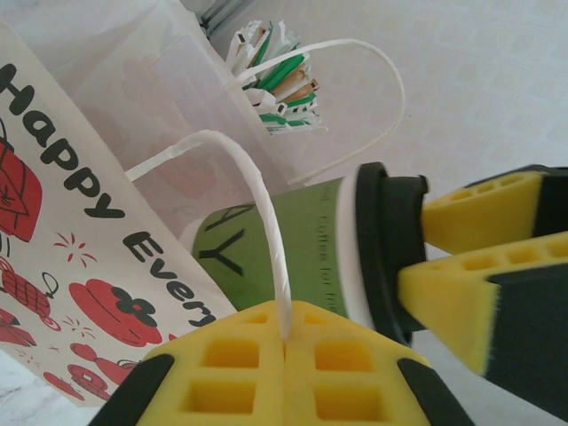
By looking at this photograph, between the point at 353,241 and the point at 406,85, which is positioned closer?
the point at 353,241

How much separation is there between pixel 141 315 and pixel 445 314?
0.129 meters

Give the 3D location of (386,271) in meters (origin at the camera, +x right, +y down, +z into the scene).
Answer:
(0.039, 0.023, 0.132)

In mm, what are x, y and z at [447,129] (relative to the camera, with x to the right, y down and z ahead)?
(262, -131, 549)

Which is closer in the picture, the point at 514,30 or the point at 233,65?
the point at 233,65

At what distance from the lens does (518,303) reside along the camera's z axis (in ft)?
0.320

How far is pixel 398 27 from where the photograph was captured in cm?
56.2

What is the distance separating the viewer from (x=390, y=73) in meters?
0.580

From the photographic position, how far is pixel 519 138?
0.502 m

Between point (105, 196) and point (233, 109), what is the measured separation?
0.116 m

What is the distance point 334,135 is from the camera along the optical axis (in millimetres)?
651

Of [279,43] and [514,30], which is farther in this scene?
[514,30]

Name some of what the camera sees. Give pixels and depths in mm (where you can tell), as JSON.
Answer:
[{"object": "coffee", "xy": [294, 240], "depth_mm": 150}, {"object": "bag", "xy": [71, 222]}]

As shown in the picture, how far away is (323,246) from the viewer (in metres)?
0.140

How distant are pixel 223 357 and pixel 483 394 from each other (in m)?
0.692

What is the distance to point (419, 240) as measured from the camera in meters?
0.140

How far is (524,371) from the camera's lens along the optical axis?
0.336 feet

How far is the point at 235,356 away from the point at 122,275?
3.99 inches
